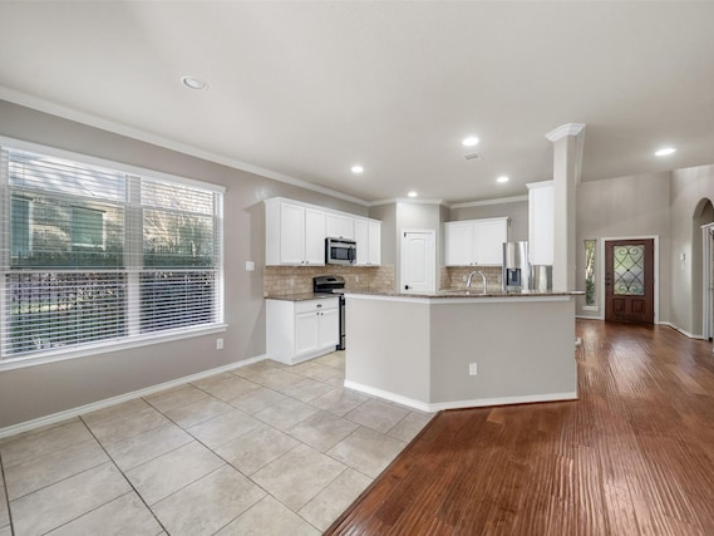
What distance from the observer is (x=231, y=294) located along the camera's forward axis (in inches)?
156

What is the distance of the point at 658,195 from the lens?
21.4 ft

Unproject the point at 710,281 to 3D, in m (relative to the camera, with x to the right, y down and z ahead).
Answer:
(5.83, 0.22, 4.93)

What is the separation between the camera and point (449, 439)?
2.30 meters

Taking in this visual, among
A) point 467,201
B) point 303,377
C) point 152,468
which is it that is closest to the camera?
point 152,468

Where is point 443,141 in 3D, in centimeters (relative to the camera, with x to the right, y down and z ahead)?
(95, -138, 333)

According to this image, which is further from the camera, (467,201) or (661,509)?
(467,201)

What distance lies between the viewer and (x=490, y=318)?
2.82 m

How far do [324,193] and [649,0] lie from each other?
4346mm

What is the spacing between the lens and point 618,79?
7.09 feet

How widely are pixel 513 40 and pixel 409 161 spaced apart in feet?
7.20

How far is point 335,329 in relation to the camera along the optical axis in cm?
466

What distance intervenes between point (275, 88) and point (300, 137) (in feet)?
2.90

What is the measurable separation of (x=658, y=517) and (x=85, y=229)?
4481 millimetres

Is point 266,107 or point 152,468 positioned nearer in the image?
point 152,468

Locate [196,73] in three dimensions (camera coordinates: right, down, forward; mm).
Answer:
(-1123, -1370, 2203)

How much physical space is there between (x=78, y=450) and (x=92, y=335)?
1.02m

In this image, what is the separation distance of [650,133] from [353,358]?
12.4ft

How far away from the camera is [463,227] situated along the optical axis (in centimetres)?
625

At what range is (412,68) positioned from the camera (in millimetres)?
2094

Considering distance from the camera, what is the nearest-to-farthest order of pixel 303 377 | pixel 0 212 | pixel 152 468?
pixel 152 468 < pixel 0 212 < pixel 303 377

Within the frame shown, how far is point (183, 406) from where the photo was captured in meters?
2.93

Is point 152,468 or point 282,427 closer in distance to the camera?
point 152,468
